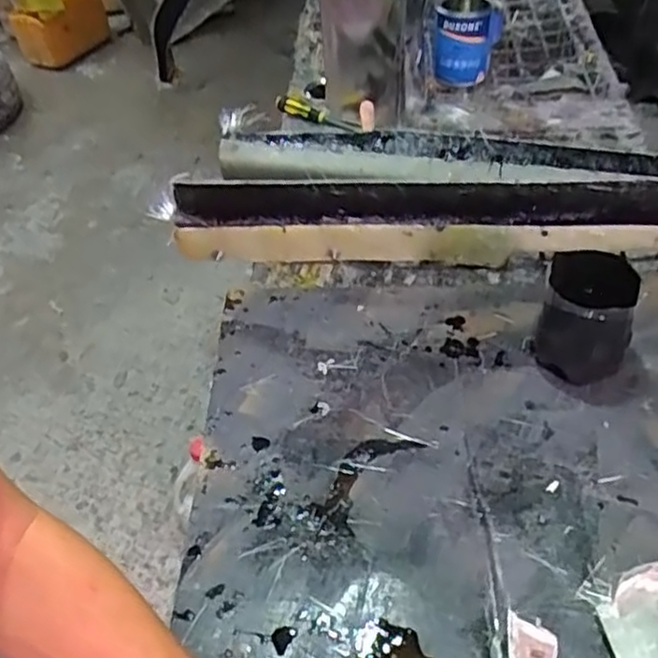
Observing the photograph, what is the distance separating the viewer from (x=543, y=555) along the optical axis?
2.140 ft

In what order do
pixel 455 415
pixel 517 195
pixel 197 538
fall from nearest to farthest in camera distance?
pixel 197 538 → pixel 455 415 → pixel 517 195

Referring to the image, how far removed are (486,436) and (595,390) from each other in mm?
145

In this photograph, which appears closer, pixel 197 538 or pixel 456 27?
pixel 197 538

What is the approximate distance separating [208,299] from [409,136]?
1087mm

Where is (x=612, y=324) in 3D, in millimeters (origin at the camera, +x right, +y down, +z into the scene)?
(290, -4, 703)

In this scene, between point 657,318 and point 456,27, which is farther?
point 456,27

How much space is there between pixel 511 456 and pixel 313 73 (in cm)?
94.9

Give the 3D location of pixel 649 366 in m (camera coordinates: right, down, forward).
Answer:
(0.373, 0.044, 0.801)

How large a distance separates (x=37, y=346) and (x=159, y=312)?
346 mm

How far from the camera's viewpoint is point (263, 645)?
0.598 metres

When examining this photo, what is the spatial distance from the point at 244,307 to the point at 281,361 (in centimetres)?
10.2

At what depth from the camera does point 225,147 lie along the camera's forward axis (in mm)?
1047

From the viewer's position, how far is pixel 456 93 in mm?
1286

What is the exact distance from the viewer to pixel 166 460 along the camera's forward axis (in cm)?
164.9

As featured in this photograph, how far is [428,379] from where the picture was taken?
81.4 centimetres

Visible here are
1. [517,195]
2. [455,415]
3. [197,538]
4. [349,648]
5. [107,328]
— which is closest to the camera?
[349,648]

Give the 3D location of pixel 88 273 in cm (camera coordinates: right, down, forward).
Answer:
(-75.8, -17.5, 216.8)

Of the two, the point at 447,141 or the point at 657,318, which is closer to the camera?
the point at 657,318

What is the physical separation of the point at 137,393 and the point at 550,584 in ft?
4.459

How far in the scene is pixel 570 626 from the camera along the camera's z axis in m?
0.598

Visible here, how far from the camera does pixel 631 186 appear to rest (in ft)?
2.923

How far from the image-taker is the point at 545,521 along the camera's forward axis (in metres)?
0.674
